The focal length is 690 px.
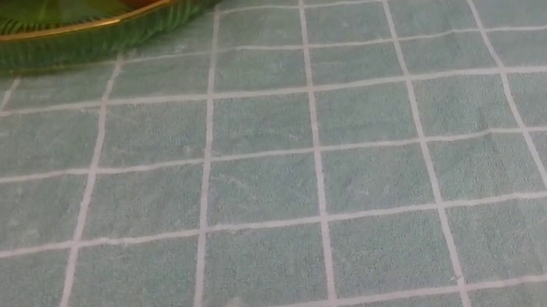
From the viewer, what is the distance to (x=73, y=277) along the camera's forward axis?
27.9cm

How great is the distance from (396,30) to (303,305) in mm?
177

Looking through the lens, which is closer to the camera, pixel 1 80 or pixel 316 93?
pixel 316 93

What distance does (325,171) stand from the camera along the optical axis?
0.30m

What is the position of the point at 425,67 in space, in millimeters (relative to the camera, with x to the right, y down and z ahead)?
(77, -44, 347)

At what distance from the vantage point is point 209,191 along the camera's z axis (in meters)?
0.30

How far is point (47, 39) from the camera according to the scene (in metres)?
0.34

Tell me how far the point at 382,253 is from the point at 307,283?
1.24 inches

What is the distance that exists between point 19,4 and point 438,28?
238 mm

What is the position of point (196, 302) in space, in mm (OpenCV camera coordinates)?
(-28, 55, 265)

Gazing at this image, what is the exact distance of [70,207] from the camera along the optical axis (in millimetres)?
303

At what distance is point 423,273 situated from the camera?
10.28 inches

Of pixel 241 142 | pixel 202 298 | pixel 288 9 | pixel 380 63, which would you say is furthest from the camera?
pixel 288 9

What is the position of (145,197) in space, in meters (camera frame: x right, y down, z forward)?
(-0.053, 0.018, 0.304)

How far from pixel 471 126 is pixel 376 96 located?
4.9 centimetres

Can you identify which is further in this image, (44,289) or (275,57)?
(275,57)

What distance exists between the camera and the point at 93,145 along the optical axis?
329mm

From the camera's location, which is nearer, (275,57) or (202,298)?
(202,298)

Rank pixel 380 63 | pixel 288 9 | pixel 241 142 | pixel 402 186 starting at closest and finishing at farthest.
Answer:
1. pixel 402 186
2. pixel 241 142
3. pixel 380 63
4. pixel 288 9

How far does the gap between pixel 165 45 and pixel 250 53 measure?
0.05 metres

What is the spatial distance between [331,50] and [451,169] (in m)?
0.10

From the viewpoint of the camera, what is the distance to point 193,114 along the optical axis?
33.7 cm

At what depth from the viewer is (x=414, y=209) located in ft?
0.93
